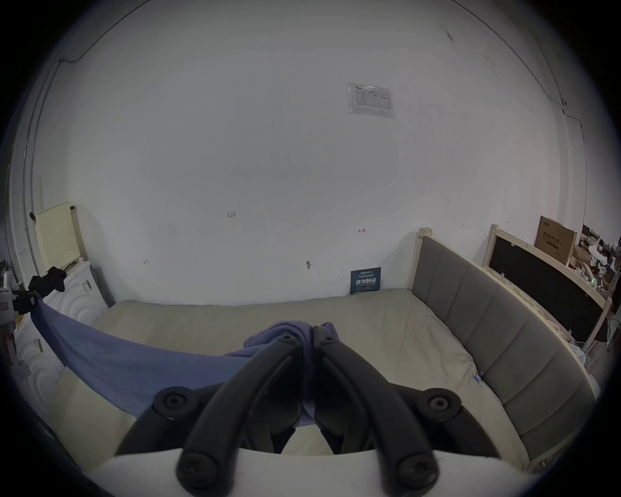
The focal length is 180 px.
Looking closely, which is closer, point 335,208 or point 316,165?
point 316,165

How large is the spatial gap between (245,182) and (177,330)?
783 millimetres

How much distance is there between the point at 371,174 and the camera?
775 mm

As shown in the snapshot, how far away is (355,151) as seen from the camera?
0.73m

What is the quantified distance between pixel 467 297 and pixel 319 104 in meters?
0.98

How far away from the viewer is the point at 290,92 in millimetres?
600

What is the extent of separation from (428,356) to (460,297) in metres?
0.26

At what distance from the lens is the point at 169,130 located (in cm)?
58.3

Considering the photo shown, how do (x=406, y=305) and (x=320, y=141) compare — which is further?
(x=406, y=305)

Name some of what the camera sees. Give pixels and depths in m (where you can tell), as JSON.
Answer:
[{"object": "beige mattress", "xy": [386, 329], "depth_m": 0.680}, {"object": "grey padded headboard", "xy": [497, 329]}]

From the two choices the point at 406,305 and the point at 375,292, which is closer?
the point at 406,305

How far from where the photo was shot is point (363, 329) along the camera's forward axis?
27.68 inches

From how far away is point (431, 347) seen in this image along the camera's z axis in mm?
539

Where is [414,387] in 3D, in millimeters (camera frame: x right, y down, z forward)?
(334, 442, 416)

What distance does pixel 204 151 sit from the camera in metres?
0.66

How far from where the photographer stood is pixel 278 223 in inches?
32.30

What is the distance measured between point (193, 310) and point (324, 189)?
0.93 metres

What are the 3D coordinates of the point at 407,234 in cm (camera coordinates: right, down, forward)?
(52.1, -8.0, 90.5)
